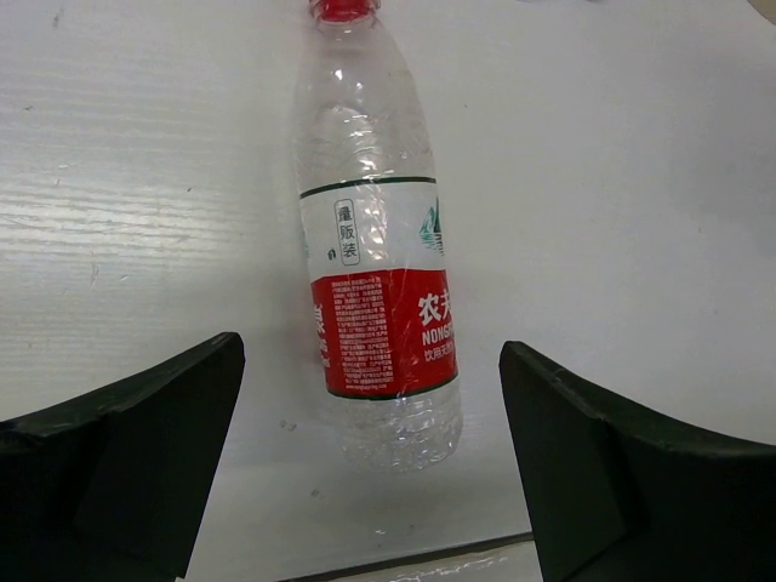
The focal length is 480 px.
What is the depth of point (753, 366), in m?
0.357
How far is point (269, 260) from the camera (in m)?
0.236
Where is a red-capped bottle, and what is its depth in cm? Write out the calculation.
Position in the image: (365, 160)
Endpoints: (305, 243), (440, 225)
Span in pixels = sqrt((440 - 305)^2 + (243 - 225)^2) = 136 px
True span: about 5.9 cm
Distance from the camera = focal length * true span / span in pixels = 480 * 5.9 / 136 = 20.8 cm
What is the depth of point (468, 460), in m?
0.279
